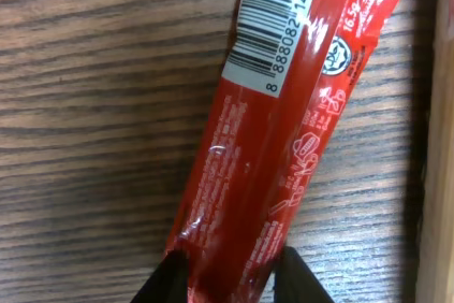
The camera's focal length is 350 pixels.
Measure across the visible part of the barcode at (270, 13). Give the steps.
Actual span ≈ 1.6 cm
Edge pixels: (240, 3), (304, 24)
Span in the image = √((304 - 240)² + (24 - 3)²) = 67 px
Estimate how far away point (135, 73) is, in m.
0.088
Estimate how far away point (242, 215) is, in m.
0.085
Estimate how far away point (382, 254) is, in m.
0.097
